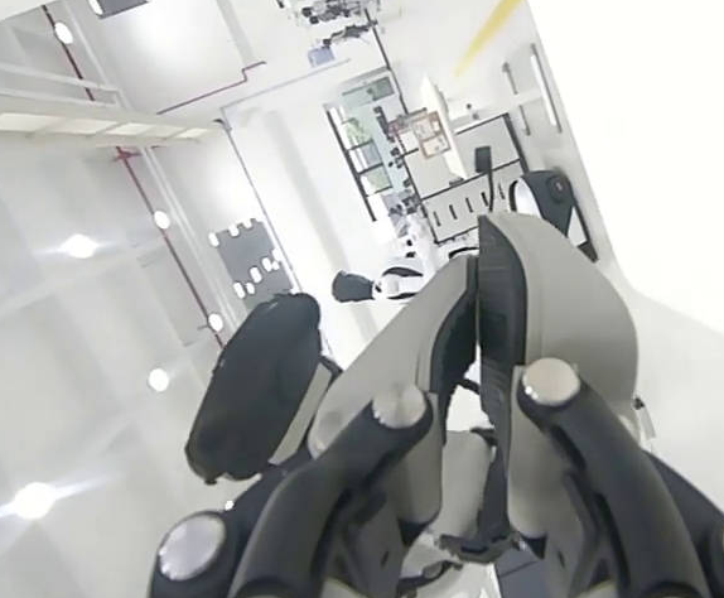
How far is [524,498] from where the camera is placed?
0.093 meters

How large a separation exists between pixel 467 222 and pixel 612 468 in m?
3.788

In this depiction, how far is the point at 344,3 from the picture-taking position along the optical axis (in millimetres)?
6141

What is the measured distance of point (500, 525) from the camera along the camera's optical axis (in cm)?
20.5

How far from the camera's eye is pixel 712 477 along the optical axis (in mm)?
2657

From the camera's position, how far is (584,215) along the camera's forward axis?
2864mm

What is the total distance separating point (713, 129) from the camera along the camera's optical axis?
14.61 inches

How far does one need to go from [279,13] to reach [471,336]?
24.414ft

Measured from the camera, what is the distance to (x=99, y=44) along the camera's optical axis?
7093 millimetres

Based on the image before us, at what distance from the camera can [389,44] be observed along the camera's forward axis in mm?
6585

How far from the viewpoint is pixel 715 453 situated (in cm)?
245.7

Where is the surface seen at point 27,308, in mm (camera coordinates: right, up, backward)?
(-2948, -30, -5962)

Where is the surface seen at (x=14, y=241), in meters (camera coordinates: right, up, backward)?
(-3.164, 0.602, -6.115)

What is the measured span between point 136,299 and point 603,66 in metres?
7.220

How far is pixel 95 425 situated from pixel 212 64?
4.224 m

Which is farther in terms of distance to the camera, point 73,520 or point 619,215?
point 73,520

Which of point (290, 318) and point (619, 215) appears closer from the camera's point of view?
point (290, 318)

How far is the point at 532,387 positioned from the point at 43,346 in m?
6.560

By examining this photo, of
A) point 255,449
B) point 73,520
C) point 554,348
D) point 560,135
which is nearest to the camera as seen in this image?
point 554,348

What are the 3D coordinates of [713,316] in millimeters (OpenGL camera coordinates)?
(346, -18, -496)

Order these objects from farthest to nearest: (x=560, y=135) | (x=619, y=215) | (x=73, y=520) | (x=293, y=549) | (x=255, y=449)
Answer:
(x=73, y=520) > (x=560, y=135) > (x=619, y=215) > (x=255, y=449) > (x=293, y=549)

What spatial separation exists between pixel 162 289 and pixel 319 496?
808.4 centimetres

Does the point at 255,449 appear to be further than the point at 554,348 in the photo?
Yes
